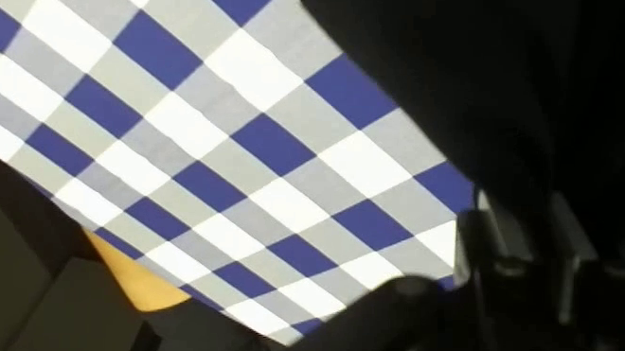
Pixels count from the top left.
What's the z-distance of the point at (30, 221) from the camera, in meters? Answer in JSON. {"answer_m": 2.132}
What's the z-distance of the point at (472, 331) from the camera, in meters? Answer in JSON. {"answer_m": 0.120}
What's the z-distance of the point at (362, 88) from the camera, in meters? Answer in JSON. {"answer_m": 0.376}
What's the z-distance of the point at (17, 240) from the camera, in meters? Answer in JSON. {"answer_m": 2.114}
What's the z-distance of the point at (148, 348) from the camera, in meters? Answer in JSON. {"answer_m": 1.363}
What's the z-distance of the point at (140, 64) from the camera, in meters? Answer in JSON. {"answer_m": 0.419}
